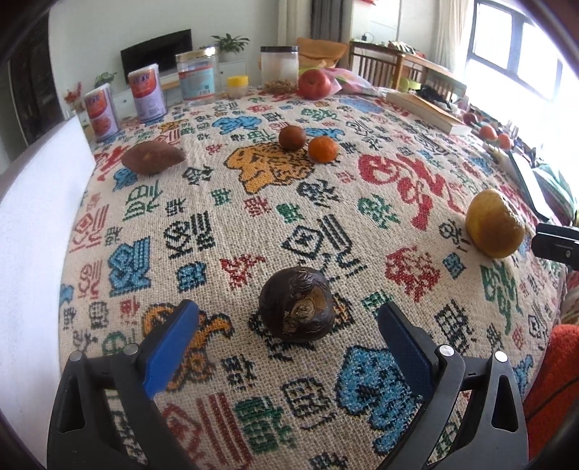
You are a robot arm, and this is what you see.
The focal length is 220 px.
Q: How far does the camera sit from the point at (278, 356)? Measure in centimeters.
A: The camera is 10.9 cm from the point at (278, 356).
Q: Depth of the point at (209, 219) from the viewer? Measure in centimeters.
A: I'd estimate 17.0 cm.
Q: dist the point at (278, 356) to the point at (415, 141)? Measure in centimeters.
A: Around 34.5 cm, point to point.
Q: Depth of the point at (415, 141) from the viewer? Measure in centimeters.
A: Maybe 28.2 cm.
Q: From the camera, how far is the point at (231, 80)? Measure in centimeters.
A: It's 37.2 cm away.
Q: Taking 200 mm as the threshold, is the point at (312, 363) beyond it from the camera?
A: no
